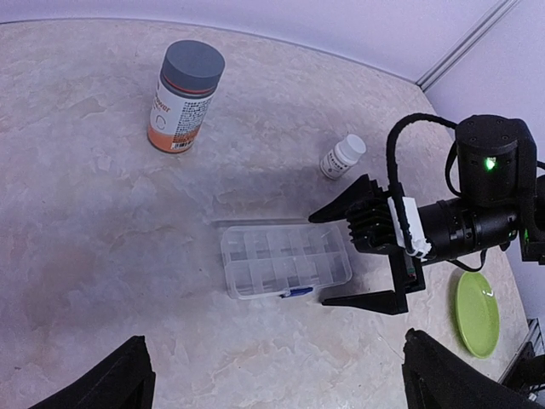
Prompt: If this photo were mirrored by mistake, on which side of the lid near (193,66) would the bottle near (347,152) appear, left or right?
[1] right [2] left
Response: 2

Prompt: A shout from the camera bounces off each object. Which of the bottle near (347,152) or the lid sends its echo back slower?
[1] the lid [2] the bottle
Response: 2

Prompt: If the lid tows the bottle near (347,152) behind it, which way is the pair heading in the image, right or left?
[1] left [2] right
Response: 1

